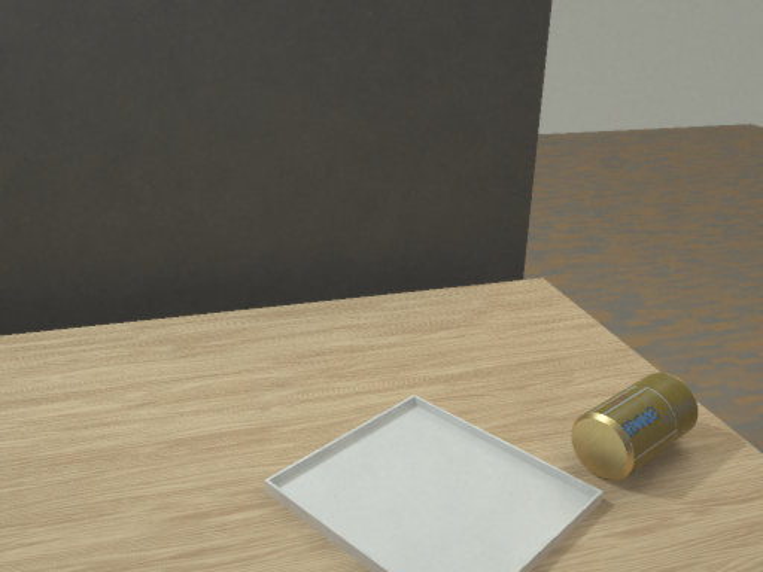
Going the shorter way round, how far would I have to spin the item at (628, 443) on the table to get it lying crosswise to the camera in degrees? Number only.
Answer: 41
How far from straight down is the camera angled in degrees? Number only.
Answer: 66
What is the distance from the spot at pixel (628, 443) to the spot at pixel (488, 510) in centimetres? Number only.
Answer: 14
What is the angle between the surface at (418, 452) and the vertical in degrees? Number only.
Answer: 90
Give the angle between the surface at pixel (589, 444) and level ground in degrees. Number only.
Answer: 90
